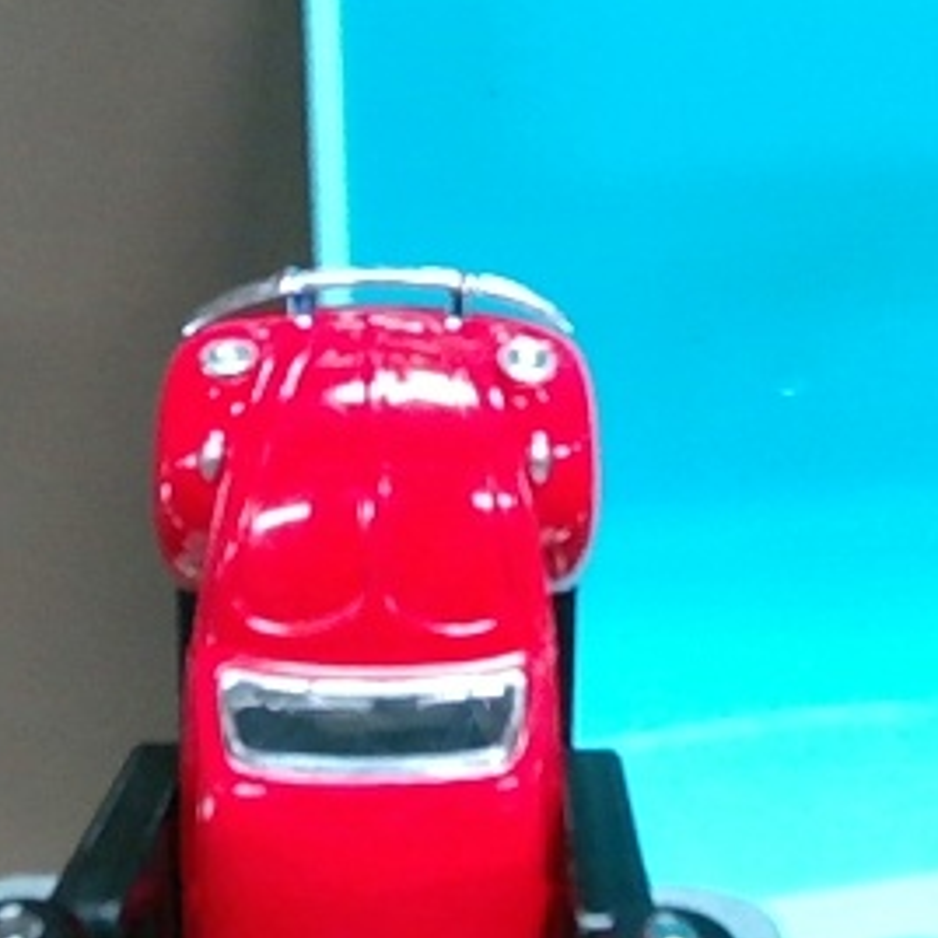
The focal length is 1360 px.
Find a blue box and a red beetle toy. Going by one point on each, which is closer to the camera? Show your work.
Blue box: pixel (852, 113), depth: about 36.1 cm
Red beetle toy: pixel (372, 645), depth: about 13.1 cm
Compare the depths: 13.1 < 36.1
Closer: red beetle toy
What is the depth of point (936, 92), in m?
0.364
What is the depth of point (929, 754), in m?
0.417
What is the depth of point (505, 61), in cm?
33.6
